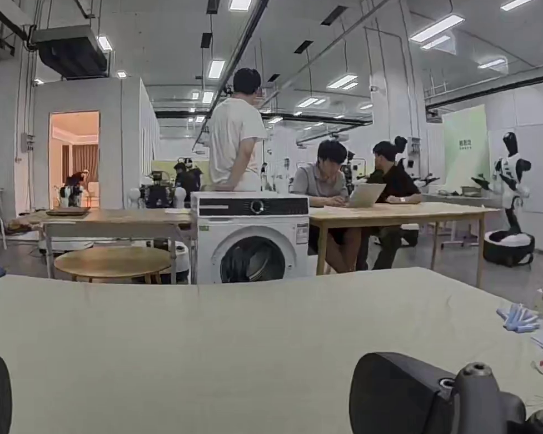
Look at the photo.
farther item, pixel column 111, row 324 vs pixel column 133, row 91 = Pixel column 133, row 91.
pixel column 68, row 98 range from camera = 5.18 meters.
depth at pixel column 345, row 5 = 6.85 meters.
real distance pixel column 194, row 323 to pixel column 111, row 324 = 0.21 meters.
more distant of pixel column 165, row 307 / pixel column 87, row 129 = Pixel column 87, row 129.
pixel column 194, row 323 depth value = 0.76 meters.
